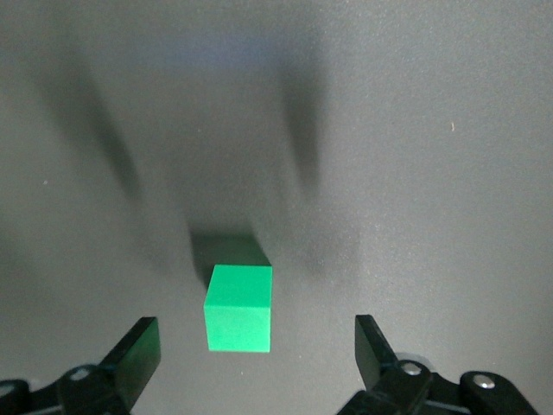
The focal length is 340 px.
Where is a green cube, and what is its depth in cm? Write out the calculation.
Position in the image: (239, 309)
Endpoints: (238, 264), (238, 351)
Apparent size = 351 − 264 = 87 px
Physical size ≈ 4.7 cm
Depth = focal length × physical size ÷ apparent size = 340 × 4.7 ÷ 87 = 18.4 cm
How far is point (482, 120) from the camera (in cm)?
15.6
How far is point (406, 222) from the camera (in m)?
0.184
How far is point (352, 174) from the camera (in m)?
0.170
